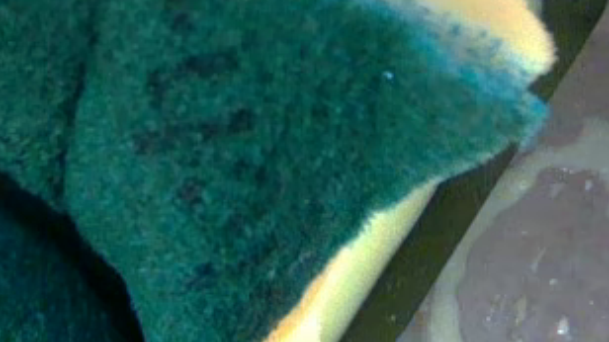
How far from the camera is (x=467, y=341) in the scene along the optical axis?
0.367 metres

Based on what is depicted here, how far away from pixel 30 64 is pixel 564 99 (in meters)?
0.357

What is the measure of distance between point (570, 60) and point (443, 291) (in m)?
0.132

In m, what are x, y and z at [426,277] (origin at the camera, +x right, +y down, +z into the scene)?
(0.058, 0.053, 0.335)

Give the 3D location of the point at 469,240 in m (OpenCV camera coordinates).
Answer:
(0.085, 0.037, 0.363)

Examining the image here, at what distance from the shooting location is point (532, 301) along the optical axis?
37.5 cm

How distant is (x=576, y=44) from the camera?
0.341 metres

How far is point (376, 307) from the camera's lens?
0.344 meters

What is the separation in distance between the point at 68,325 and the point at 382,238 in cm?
29.0

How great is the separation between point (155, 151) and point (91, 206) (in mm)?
11

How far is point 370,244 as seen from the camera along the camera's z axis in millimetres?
350

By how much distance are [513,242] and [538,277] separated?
0.025 m

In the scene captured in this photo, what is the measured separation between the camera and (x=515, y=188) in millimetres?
369

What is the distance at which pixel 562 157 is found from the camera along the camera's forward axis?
1.230 feet

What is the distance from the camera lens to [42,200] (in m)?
0.065

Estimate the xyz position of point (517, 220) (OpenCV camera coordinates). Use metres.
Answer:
(0.110, 0.026, 0.370)

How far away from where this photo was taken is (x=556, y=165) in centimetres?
37.4

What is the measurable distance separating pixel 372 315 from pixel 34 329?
0.288 m
